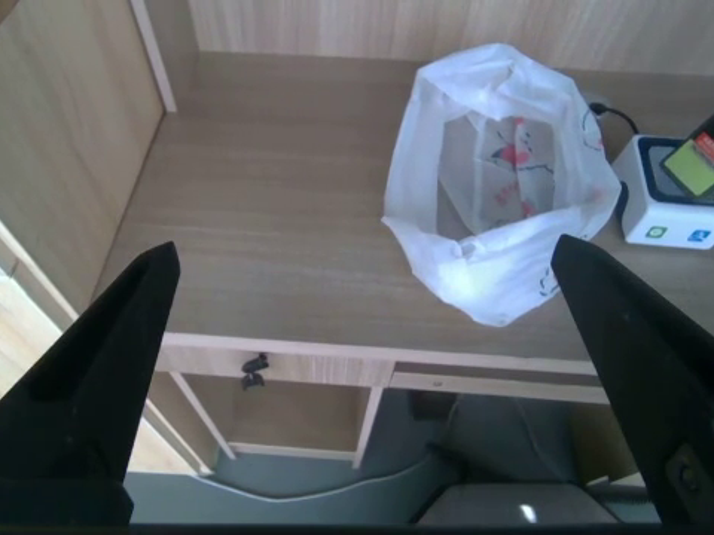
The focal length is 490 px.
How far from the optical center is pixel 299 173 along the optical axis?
59.0 cm

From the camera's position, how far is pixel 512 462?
1072 millimetres

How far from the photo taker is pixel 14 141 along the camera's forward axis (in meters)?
0.344

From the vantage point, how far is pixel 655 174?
1.779 ft

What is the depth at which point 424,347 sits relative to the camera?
47.2 cm

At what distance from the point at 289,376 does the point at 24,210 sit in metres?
0.323

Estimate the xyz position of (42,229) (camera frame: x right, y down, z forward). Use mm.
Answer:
(-257, -31, 386)

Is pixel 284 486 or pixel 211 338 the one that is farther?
pixel 284 486

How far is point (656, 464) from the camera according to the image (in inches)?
3.77

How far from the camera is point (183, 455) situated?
830 mm

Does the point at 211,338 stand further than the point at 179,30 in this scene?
No

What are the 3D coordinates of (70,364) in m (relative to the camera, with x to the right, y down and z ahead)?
(-0.051, 0.017, 0.084)

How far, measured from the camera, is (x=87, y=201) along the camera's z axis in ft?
1.485

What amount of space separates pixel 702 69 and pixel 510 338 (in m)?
0.533

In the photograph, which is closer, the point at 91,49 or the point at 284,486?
the point at 91,49

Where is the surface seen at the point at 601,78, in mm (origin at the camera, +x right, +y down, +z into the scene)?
(340, -265, 728)

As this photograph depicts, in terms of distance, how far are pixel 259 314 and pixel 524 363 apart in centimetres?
25.6

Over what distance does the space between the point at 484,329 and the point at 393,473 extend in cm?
67.0

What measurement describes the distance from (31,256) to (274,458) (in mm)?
792

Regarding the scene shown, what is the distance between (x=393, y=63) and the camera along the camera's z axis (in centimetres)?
72.4

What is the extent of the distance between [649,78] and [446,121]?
340 mm

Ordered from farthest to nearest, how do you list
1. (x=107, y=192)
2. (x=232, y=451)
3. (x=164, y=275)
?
1. (x=232, y=451)
2. (x=107, y=192)
3. (x=164, y=275)

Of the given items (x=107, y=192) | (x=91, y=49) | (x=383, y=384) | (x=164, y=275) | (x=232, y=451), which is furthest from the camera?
(x=232, y=451)
